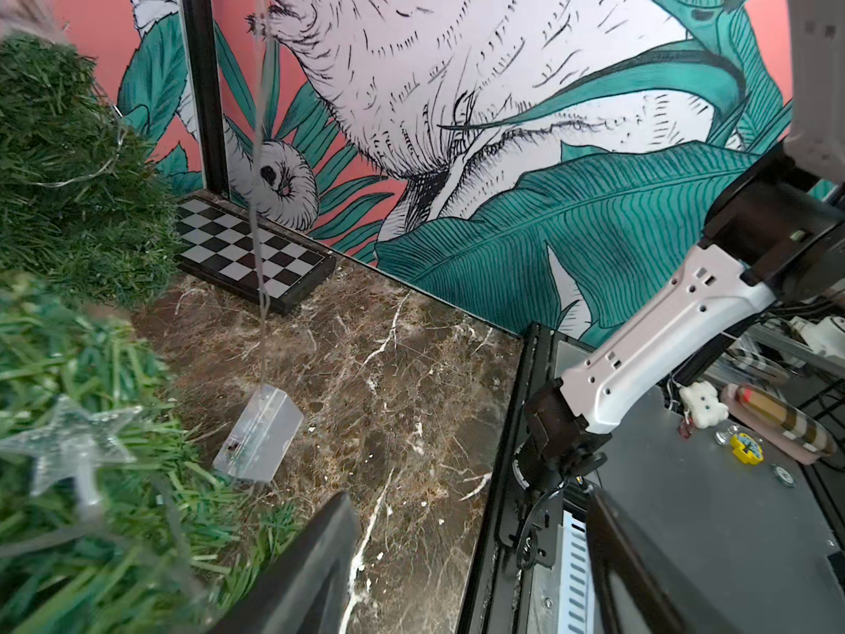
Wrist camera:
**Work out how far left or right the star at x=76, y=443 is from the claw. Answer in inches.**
Something like 4.4 inches to the left.

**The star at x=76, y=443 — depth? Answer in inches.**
Approximately 4.0 inches.

